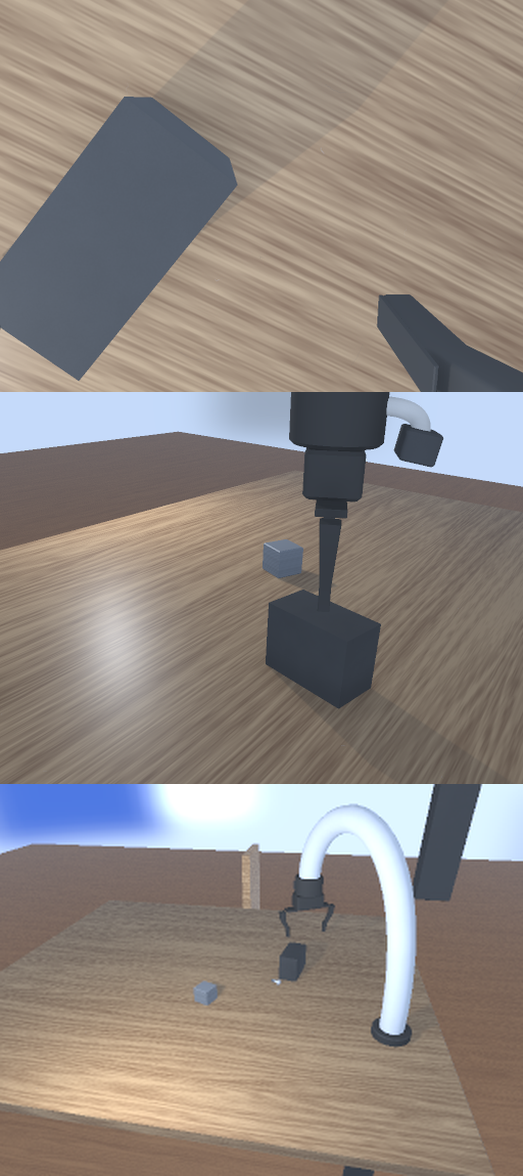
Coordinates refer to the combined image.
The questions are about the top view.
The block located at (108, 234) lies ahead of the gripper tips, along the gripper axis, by 5 centimeters.
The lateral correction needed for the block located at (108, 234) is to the left.
